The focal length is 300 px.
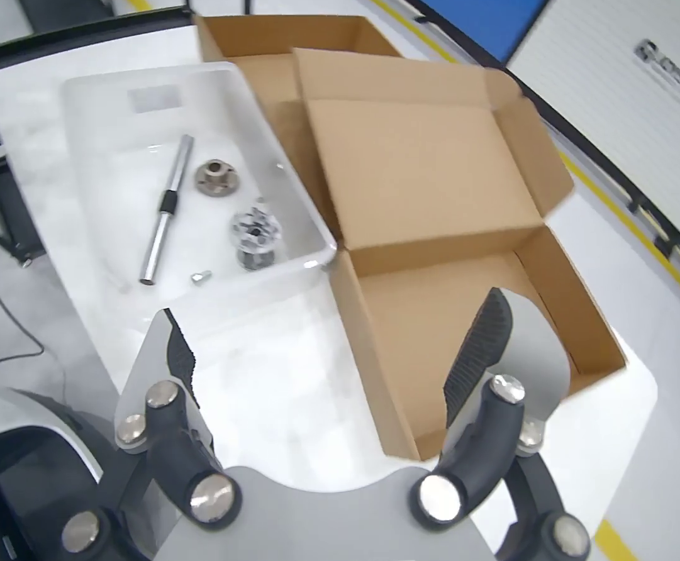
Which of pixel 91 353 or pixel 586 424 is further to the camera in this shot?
pixel 91 353

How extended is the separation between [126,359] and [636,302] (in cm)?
183.9

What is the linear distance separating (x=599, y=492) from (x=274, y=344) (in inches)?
16.05

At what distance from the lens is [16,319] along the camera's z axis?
2.650ft

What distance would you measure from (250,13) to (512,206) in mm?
763

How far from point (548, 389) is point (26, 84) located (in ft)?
2.259

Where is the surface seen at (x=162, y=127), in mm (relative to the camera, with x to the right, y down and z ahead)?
(-239, -203, 392)

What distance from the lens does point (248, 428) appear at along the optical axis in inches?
11.27

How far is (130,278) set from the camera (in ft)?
1.041

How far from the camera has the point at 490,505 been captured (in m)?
0.303

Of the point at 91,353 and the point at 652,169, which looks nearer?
the point at 91,353

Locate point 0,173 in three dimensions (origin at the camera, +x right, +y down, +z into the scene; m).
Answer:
(-1.099, -0.344, 0.896)

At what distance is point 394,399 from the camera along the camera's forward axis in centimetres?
26.0

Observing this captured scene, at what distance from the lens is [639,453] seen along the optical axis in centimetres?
100.8

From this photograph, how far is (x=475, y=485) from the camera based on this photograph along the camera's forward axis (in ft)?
0.203

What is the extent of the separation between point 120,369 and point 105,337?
0.120 ft

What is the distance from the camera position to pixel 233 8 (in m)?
1.496

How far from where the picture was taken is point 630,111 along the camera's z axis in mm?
1404

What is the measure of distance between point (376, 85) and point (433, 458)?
0.436 metres

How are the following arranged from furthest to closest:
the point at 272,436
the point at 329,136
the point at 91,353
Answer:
the point at 91,353 > the point at 329,136 > the point at 272,436

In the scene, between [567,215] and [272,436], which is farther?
[567,215]

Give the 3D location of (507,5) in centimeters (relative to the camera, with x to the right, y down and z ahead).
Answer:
(92.4, -151.1, 152.6)

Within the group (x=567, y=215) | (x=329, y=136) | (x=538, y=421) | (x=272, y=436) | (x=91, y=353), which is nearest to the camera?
(x=538, y=421)
